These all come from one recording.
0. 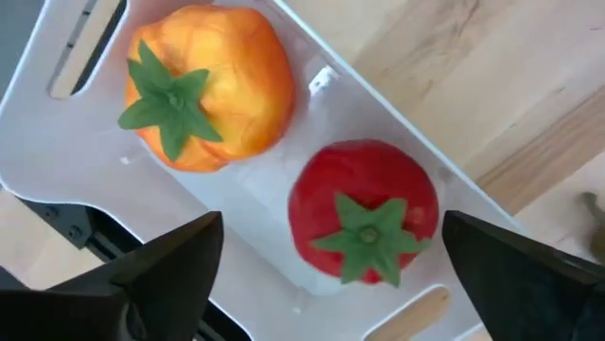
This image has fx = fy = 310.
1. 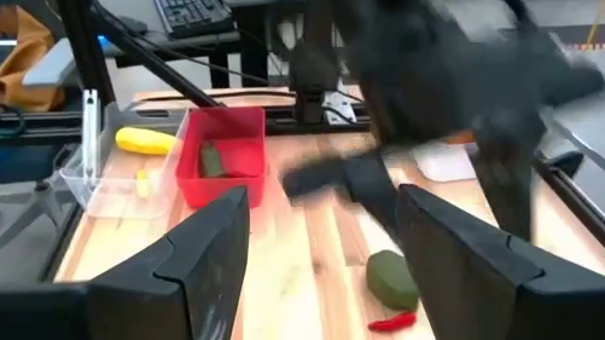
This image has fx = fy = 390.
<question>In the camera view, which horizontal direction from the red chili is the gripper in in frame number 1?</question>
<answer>left</answer>
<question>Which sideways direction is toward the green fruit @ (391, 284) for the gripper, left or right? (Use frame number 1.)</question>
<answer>right</answer>
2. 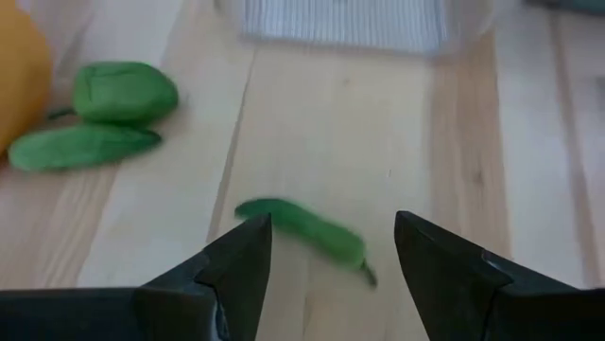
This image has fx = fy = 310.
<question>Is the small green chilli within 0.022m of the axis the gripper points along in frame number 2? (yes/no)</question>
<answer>yes</answer>
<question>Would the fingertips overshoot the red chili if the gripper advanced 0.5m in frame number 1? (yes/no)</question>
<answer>yes</answer>
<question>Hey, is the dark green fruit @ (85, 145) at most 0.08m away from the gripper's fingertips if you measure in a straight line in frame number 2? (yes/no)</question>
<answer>no</answer>
